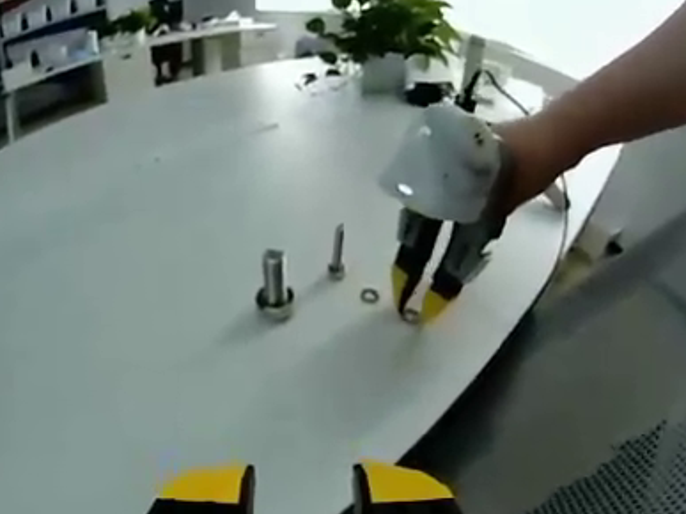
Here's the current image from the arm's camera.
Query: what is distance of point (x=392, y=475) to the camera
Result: Estimated at 9.0cm.
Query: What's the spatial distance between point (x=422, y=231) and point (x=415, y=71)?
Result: Roughly 91.7cm in a straight line.
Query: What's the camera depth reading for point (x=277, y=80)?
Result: I'd estimate 108.7cm.
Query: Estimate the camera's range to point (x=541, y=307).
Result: I'd estimate 39.1cm.
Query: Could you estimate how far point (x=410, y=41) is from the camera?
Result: 89.2cm or so.
